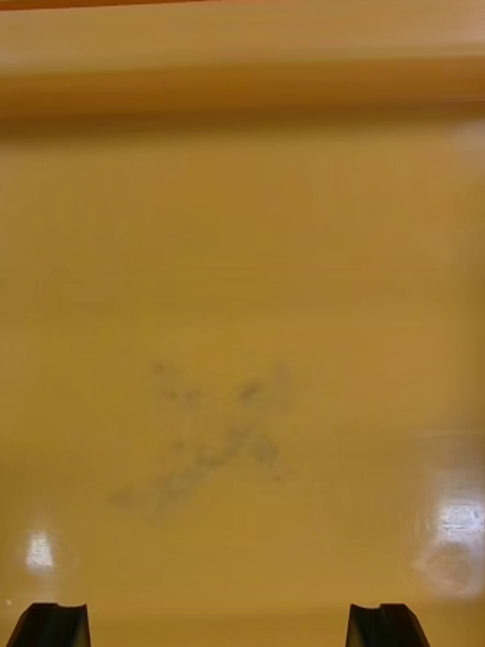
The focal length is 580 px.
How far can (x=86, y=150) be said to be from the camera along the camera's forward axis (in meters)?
0.210

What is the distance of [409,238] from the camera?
22.7cm

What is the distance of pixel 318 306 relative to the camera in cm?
23.2

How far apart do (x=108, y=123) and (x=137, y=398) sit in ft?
0.354

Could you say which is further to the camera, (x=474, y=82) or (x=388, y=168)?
(x=388, y=168)

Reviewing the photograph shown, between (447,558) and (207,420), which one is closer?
(207,420)

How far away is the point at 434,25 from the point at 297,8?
3.5cm

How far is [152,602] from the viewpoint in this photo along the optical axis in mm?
265

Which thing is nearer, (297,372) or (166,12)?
(166,12)

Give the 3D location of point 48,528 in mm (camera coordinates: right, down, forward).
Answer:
(-87, 92, 251)

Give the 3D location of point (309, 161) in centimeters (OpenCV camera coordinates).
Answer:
(2.5, -6.0, 21.7)

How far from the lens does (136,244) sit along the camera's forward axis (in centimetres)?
22.0

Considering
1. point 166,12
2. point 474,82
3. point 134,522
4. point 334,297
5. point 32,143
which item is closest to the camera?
point 166,12

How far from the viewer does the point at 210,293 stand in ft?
0.747

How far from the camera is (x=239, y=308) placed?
0.755 ft

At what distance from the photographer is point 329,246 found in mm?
226

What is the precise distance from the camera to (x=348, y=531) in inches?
10.28

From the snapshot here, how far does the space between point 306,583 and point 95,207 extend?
194 millimetres

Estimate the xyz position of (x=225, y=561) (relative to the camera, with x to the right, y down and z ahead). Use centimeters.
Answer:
(-0.8, 11.0, 26.1)

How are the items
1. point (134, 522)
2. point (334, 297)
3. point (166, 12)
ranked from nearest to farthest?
point (166, 12) < point (334, 297) < point (134, 522)

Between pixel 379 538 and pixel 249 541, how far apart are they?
60mm

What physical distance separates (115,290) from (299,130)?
3.61 inches

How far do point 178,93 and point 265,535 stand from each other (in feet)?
0.617
